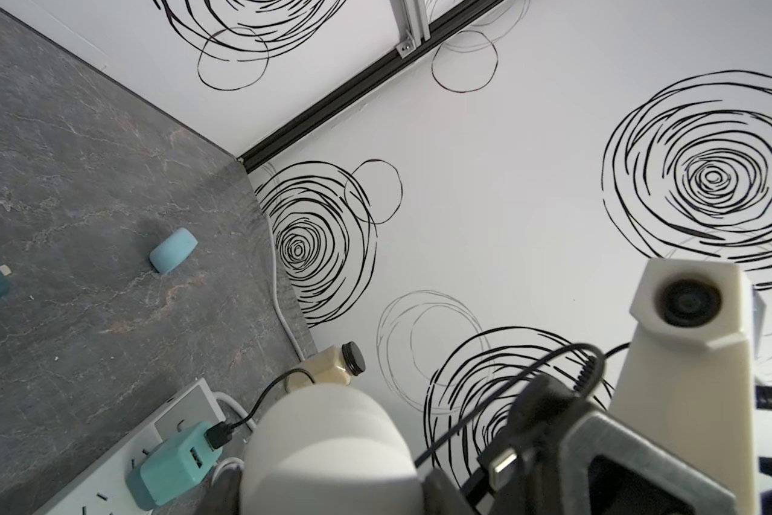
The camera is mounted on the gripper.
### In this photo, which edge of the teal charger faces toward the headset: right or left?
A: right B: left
A

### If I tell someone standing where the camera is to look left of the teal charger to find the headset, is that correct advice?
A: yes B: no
B

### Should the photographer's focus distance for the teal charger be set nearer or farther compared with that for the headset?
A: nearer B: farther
B

